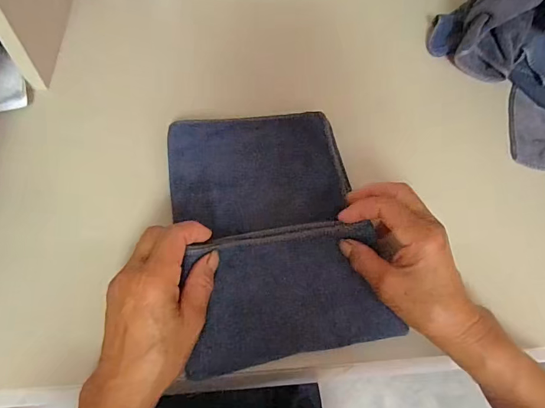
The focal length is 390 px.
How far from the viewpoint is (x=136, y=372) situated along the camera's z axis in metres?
0.248

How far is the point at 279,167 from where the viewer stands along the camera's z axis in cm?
38.6

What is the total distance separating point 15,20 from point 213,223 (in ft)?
0.880

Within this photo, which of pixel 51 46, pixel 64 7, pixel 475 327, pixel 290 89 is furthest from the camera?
pixel 290 89

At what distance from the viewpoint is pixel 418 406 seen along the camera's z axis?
0.993 meters

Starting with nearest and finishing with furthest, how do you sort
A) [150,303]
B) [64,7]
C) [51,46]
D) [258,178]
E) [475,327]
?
1. [150,303]
2. [475,327]
3. [258,178]
4. [51,46]
5. [64,7]

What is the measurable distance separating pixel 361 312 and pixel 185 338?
5.29 inches

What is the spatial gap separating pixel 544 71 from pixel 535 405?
0.381 m

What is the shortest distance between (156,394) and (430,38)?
19.97 inches

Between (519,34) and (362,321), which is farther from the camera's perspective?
(519,34)

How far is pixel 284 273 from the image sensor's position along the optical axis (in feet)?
1.055

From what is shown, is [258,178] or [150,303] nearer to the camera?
[150,303]

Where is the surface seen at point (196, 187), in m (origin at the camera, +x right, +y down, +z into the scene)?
(-0.072, -0.016, 0.365)

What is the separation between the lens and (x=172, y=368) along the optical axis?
0.844ft

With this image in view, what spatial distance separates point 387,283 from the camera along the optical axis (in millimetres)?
291

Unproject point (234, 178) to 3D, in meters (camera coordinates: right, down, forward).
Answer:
(-0.037, -0.024, 0.376)

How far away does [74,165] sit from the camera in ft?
3.325

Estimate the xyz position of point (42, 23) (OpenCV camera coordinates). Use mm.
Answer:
(-247, -194, 415)

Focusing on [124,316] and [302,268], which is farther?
[302,268]

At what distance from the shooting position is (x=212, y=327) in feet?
0.961

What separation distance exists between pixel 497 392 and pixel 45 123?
0.972m

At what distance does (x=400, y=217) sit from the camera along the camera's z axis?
296 mm

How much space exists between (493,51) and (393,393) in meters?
0.851
